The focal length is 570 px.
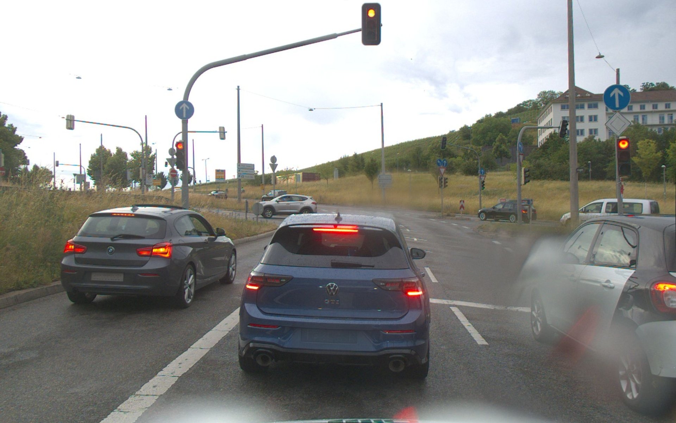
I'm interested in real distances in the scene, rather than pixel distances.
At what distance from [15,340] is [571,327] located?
6057 mm

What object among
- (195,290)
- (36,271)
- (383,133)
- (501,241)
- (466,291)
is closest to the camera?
(195,290)

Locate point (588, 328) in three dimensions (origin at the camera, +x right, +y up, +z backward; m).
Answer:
(2.40, -1.12, -5.57)

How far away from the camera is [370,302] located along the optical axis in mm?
4686

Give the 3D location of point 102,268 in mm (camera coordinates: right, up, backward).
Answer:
(-3297, -781, -7778)

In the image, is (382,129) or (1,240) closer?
(1,240)

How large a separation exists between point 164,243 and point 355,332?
13.9 feet

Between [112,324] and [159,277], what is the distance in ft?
2.66

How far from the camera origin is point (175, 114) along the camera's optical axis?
17703 millimetres

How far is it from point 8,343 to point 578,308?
6025 mm

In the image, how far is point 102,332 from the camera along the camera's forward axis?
758cm

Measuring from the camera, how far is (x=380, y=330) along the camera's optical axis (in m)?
4.60

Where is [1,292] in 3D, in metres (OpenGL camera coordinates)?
(-4.98, -1.17, -8.29)

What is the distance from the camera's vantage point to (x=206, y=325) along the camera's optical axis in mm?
7276

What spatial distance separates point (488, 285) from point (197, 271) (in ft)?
20.4

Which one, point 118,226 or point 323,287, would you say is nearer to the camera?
point 323,287

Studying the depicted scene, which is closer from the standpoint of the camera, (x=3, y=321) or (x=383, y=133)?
(x=3, y=321)

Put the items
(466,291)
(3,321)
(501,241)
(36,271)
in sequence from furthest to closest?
(501,241) → (466,291) → (36,271) → (3,321)

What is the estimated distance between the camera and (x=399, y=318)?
4681mm

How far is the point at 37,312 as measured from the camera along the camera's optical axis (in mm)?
7823

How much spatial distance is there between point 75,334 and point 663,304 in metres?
6.04

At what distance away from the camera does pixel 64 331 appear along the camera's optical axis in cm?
698

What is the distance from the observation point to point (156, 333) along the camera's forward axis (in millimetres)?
7403
